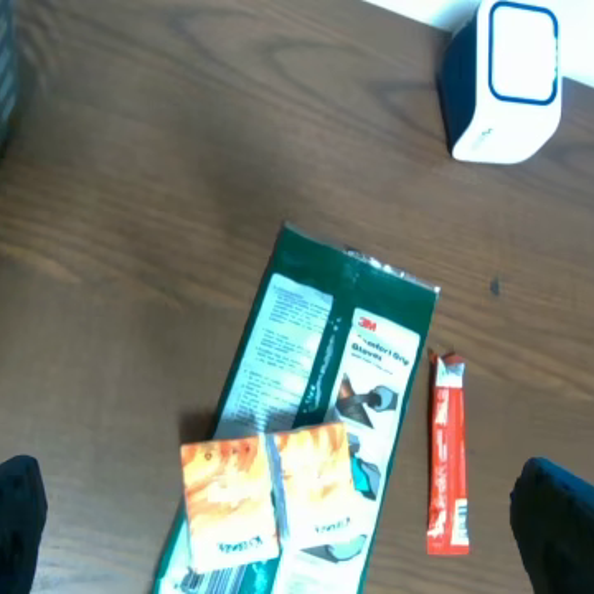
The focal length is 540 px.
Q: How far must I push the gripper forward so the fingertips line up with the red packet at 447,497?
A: Something like 22.2 cm.
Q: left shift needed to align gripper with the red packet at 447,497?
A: no
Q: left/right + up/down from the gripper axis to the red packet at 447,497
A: Move 12.9 cm right and 23.7 cm down.
